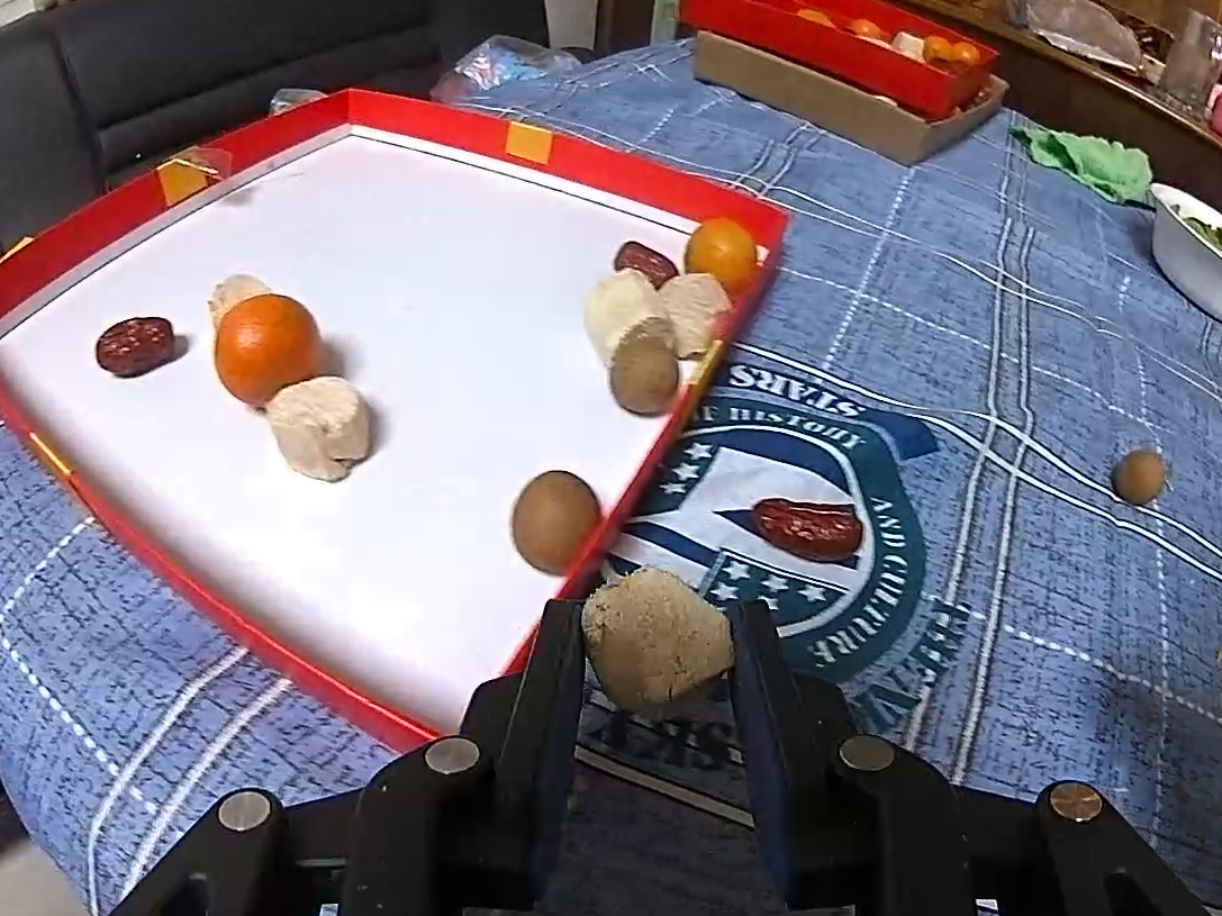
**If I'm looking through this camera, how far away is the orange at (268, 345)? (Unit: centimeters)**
17.6 cm

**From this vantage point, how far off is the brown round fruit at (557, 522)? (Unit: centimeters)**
16.7 cm

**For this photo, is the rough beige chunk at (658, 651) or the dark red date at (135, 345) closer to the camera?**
the rough beige chunk

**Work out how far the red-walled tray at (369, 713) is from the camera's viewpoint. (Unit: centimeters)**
12.3 cm

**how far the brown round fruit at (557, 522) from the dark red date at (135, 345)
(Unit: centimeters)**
15.8 cm

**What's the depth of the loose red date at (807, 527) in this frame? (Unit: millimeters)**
188 mm

